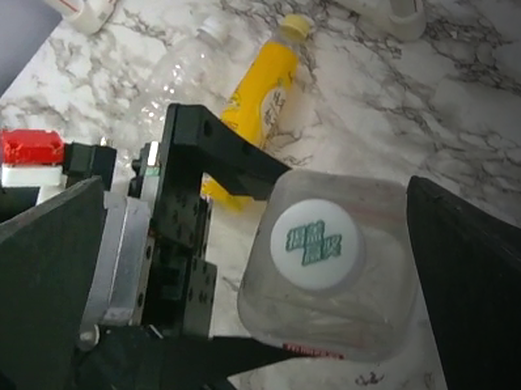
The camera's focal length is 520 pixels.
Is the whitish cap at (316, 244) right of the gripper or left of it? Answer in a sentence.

Pretty sure it's right.

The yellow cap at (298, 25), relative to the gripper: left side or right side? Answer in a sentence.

That's right.

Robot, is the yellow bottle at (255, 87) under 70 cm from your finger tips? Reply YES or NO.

YES

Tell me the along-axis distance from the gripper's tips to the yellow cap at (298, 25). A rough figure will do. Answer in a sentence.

That'd be 35 cm.

